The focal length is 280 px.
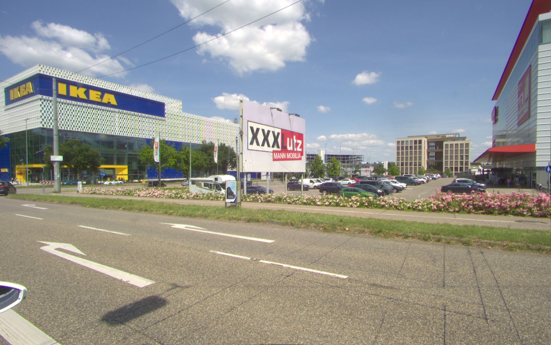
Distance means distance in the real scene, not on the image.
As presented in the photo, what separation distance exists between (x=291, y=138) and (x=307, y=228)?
1379cm

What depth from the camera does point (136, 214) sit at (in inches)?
476

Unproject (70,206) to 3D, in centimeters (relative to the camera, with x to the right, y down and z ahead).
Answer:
(-1150, 153, 1575)

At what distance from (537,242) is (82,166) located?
289 ft

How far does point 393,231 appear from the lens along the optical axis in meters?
7.45

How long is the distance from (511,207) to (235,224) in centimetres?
971

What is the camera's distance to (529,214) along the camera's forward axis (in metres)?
9.73

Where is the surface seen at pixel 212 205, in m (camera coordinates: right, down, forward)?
(-3.10, 1.30, 13.72)

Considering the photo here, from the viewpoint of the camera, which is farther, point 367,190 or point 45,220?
point 367,190

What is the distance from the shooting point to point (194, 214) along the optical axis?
37.0ft

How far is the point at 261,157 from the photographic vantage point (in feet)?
60.7

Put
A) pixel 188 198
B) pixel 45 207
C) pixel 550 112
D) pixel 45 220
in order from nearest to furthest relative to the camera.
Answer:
pixel 45 220 → pixel 45 207 → pixel 188 198 → pixel 550 112

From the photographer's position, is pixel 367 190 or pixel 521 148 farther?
pixel 521 148

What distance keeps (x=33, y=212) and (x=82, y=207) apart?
248cm

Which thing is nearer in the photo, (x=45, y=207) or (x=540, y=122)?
(x=45, y=207)

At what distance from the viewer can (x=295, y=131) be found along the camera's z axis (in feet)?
72.6

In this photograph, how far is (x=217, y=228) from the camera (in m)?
8.62

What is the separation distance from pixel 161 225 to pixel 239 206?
310 cm

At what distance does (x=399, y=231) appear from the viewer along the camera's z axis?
734 cm

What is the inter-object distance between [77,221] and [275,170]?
12.3 m

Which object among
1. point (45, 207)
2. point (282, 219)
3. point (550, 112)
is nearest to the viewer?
point (282, 219)

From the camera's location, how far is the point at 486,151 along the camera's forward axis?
4765 cm

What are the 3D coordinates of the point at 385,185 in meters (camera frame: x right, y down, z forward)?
(14.80, 1.02, 38.12)
